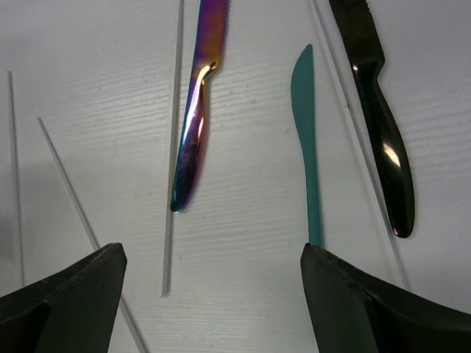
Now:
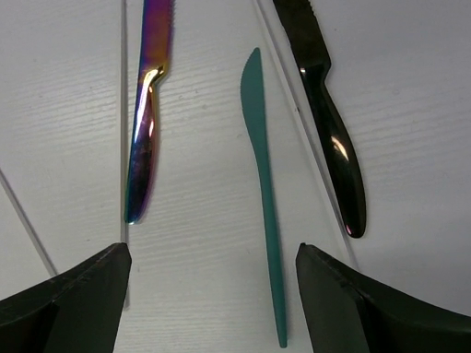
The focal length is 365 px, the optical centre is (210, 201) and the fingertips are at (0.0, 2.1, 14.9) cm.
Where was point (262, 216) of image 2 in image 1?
[306, 212]
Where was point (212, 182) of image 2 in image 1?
[258, 175]
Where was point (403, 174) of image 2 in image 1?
[456, 175]
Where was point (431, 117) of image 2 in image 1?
out of view
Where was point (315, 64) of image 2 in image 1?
[368, 62]
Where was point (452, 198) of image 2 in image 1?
out of view
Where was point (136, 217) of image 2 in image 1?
[182, 206]
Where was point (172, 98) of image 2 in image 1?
[223, 92]
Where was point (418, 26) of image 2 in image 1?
out of view
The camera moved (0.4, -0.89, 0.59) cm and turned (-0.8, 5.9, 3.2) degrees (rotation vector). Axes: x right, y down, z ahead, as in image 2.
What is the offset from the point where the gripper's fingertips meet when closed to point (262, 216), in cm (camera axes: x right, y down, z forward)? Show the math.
Match in image 1: (306, 212)
Lens distortion: small
With the camera's turn undone = (306, 212) rotated by (0.8, -5.9, -3.2) degrees = (267, 202)
Disparity in y = 202 - 216 = -14 px
Pixels from centre = 202 - 201 = 1 px
Depth = (focal length * move down - pixels from centre * move ahead) / disparity = (365 * (-0.89) - 1 * 0.59) / (-14) = (-324.85 - 0.59) / (-14) = -325.44 / (-14) = 23.2 cm
Right of the camera = (x - centre x) * depth / focal length = (262 - 210) * 23.2 / 365 = 3.3 cm
Down from the camera = (y - centre y) * depth / focal length = (216 - 201) * 23.2 / 365 = 1.0 cm
From the fingertips = (right, down, depth) - fingertips = (3.3, 1.0, 23.2) - (0.0, 2.1, 14.9) = (3.3, -1.1, 8.3) cm
Between the fingers? no
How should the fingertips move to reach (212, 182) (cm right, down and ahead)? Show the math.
Match in image 1: (258, 175)
Lens distortion: small
With the camera's turn undone = (258, 175) rotated by (0.8, -5.9, -3.2) degrees = (219, 169)
Disparity in y = 169 - 182 = -13 px
Pixels from centre = 169 - 201 = -32 px
Depth = (focal length * move down - pixels from centre * move ahead) / disparity = (365 * (-0.89) - (-32) * 0.59) / (-13) = (-324.85 - (-18.88)) / (-13) = -305.97 / (-13) = 23.5 cm
Right of the camera = (x - centre x) * depth / focal length = (212 - 210) * 23.5 / 365 = 0.1 cm
Down from the camera = (y - centre y) * depth / focal length = (182 - 201) * 23.5 / 365 = -1.2 cm
From the fingertips = (right, down, depth) - fingertips = (0.1, -1.2, 23.5) - (0.0, 2.1, 14.9) = (0.1, -3.3, 8.6) cm
Between the fingers? no
